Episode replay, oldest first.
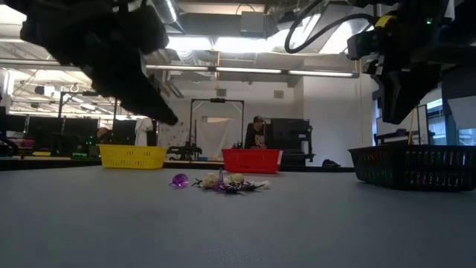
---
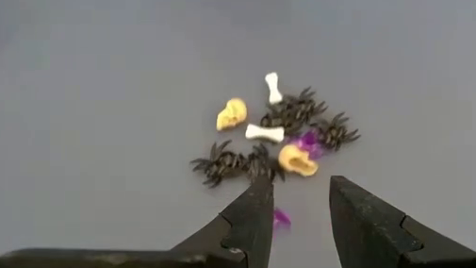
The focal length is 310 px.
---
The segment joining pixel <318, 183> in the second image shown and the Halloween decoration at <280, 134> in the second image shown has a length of 3.9 centimeters.
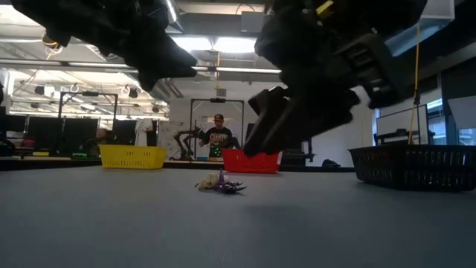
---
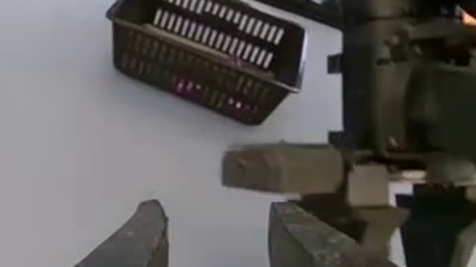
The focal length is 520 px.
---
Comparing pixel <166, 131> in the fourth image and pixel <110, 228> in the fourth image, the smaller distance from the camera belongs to pixel <110, 228> in the fourth image.
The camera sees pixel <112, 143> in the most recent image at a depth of 35.0 centimeters.
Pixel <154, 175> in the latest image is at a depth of 34.3 centimeters.
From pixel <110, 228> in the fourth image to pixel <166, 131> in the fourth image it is 10.3 centimeters.
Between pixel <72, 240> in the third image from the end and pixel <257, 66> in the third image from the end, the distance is 16.1 centimeters.
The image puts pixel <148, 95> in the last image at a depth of 40.3 centimeters.
